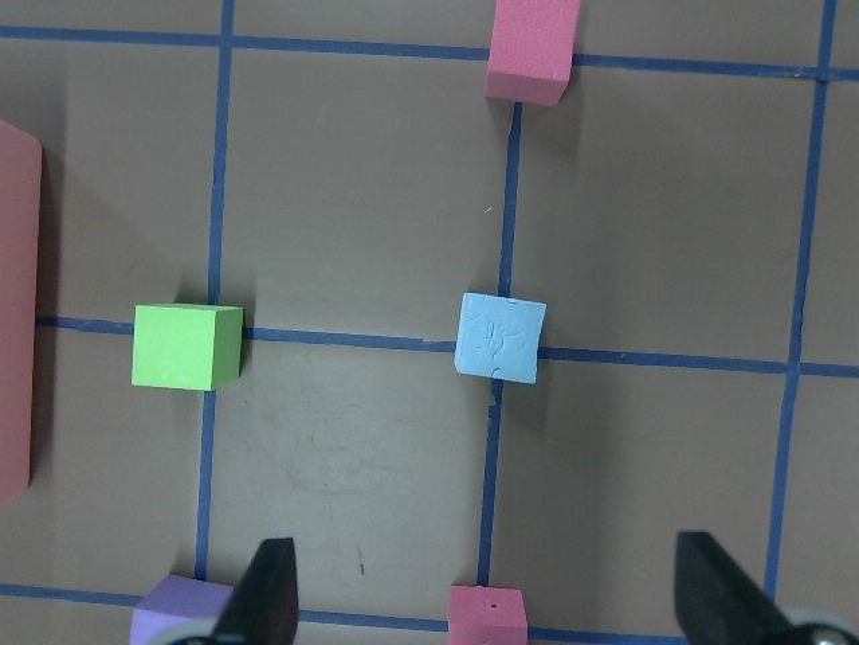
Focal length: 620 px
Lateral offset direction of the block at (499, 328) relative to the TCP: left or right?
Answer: right
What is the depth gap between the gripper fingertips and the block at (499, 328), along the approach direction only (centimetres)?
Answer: 29.9
